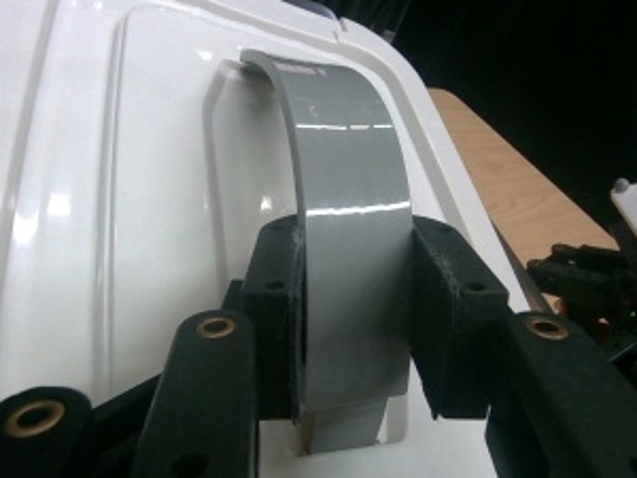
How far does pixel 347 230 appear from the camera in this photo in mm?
93

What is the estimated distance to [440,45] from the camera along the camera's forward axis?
5.281 ft

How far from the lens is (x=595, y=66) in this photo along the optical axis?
122.5 centimetres

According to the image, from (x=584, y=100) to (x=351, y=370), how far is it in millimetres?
1433

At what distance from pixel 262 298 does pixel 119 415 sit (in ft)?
0.09

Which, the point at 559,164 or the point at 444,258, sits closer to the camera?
the point at 444,258

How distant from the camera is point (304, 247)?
9.1 centimetres

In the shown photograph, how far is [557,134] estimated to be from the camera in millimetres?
1344

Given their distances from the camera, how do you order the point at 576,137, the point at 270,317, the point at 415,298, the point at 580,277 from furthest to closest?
1. the point at 576,137
2. the point at 580,277
3. the point at 415,298
4. the point at 270,317

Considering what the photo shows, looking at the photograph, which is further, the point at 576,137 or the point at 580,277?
the point at 576,137

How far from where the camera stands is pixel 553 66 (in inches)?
51.61

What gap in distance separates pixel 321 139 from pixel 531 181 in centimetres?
56.4

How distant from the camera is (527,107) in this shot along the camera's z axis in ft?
4.60

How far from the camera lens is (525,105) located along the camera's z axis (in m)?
1.40

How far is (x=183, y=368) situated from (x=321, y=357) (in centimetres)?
3.9

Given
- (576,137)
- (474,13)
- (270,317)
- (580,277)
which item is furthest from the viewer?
(474,13)

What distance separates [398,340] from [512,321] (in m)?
0.03

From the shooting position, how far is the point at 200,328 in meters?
0.07

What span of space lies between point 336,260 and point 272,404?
0.03 m

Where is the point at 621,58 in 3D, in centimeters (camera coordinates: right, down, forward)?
(76.9, -45.9, 117.4)

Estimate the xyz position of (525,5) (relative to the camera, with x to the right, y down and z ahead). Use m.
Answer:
(0.598, -0.675, 1.332)

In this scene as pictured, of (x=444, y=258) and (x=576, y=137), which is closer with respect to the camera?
(x=444, y=258)

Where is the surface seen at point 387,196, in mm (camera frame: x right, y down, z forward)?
(15, -9, 98)
